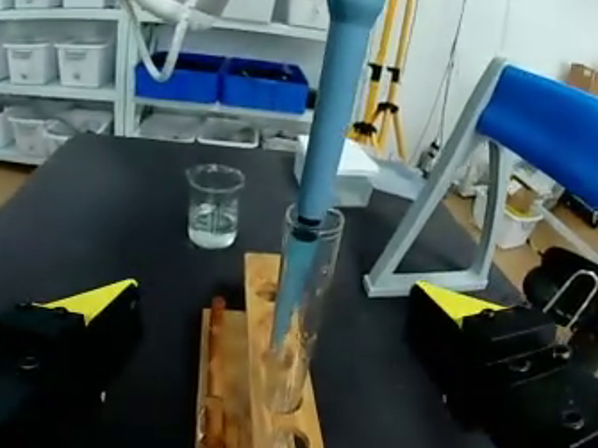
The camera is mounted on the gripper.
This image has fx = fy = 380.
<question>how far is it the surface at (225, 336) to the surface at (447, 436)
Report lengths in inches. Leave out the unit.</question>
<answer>8.1</answer>
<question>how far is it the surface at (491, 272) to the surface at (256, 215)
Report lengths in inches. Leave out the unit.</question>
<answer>13.3</answer>
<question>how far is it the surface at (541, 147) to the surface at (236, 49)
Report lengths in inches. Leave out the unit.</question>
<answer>85.2</answer>
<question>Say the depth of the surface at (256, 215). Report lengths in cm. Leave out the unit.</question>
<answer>52.0</answer>
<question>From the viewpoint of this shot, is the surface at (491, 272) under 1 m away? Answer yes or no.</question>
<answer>yes</answer>
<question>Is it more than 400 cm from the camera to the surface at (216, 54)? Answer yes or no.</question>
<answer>no</answer>
